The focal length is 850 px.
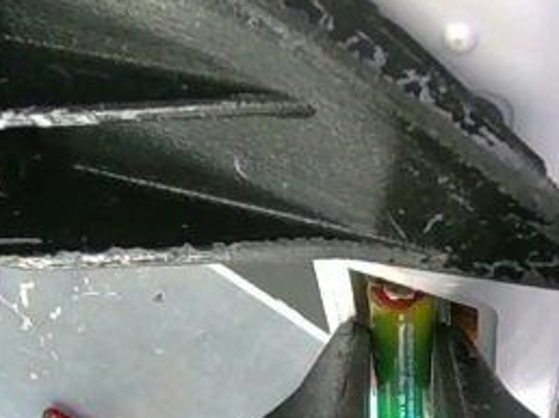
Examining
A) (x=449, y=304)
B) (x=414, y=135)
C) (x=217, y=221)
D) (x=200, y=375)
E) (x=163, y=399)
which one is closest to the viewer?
(x=414, y=135)

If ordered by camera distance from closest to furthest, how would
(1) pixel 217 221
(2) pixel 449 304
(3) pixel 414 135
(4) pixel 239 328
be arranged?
(3) pixel 414 135 < (1) pixel 217 221 < (2) pixel 449 304 < (4) pixel 239 328

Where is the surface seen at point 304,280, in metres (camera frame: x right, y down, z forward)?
(0.012, 0.034, 0.403)

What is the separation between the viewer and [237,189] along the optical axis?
107 mm

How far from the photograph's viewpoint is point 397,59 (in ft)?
0.268

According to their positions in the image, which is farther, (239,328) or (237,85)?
(239,328)

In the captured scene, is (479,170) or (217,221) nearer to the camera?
(479,170)

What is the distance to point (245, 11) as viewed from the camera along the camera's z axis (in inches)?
3.05

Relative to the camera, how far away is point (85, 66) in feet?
0.320

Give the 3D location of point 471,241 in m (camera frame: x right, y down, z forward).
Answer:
(0.022, 0.004, 0.094)

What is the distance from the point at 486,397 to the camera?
0.101 m

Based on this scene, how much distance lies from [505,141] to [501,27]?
0.46 inches

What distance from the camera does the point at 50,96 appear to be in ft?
0.317

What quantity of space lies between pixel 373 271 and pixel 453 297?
0.013m

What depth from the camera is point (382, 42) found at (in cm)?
8.1

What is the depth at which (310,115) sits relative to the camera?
0.294ft

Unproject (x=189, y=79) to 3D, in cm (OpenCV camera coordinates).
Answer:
(-0.9, -1.4, 9.3)

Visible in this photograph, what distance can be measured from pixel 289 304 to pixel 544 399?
0.281 metres

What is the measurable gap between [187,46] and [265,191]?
2.2 centimetres

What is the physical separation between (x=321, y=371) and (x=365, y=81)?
0.050 metres

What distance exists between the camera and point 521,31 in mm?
81

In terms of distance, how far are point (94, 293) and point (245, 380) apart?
0.100 metres
